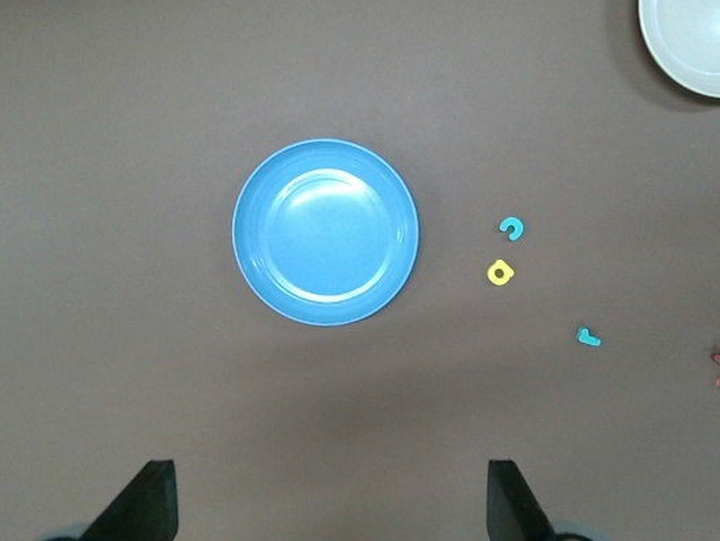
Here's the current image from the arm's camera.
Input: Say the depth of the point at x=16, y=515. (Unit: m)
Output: 0.634 metres.
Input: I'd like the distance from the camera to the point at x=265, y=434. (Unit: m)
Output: That's 0.613 metres.
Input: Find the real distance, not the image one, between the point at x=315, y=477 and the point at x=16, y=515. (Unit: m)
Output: My estimate is 0.366 metres.
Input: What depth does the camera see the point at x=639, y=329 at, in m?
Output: Around 0.586 metres.
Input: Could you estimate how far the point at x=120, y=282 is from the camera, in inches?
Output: Close to 23.4 inches.
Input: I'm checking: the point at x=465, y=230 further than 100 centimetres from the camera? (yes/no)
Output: no
